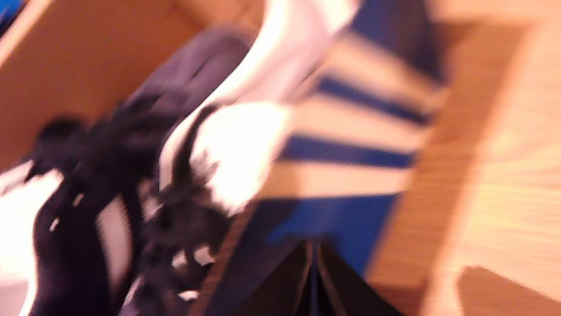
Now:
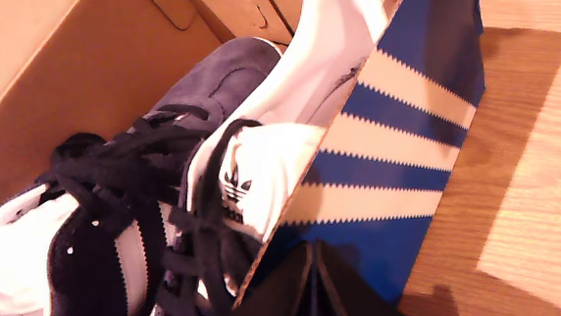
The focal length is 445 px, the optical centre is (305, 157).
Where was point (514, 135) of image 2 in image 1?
[480, 116]
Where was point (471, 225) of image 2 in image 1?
[442, 200]
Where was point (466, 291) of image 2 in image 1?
[438, 261]
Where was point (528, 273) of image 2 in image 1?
[495, 242]
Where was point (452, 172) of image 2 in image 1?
[425, 151]
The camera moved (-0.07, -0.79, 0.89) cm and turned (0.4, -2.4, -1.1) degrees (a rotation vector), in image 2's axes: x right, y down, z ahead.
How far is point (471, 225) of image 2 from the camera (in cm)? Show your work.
Same point in image 1: (442, 200)
Lens distortion: small
Corrected for the turn = (442, 200) rotated by (-0.4, 2.4, 1.1) degrees = (462, 207)
Parallax in y = 207 - 225 = -18 px
Pixels from centre = 207 - 157 = 50 px
Depth = (focal length * move down - pixels from centre * move ahead) / parallax = (445 * (-0.79) - 50 * 0.89) / (-18) = (-351.55 - 44.5) / (-18) = -396.05 / (-18) = 22.0 cm
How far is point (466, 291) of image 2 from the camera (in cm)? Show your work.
Same point in image 1: (438, 261)
Lens distortion: small
Corrected for the turn = (438, 261) rotated by (-0.4, 2.4, 1.1) degrees = (457, 268)
Parallax in y = 268 - 291 = -23 px
Pixels from centre = 268 - 157 = 111 px
Depth = (focal length * move down - pixels from centre * move ahead) / parallax = (445 * (-0.79) - 111 * 0.89) / (-23) = (-351.55 - 98.79) / (-23) = -450.34 / (-23) = 19.6 cm
